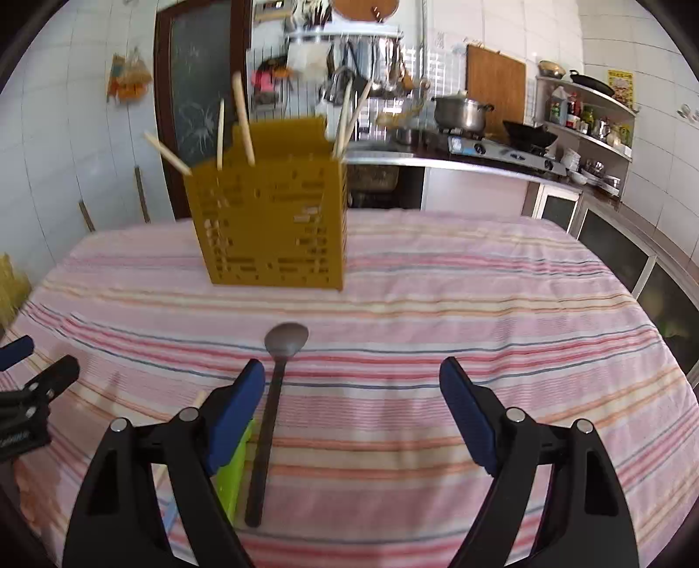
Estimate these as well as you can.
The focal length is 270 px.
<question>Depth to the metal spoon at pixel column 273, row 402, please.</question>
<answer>Roughly 16.4 centimetres.</answer>
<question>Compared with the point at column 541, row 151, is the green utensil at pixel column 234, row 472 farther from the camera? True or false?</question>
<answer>False.</answer>
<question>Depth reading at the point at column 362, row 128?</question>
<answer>Roughly 121.0 centimetres.</answer>
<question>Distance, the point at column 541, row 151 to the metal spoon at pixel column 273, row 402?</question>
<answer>Roughly 151.1 centimetres.</answer>
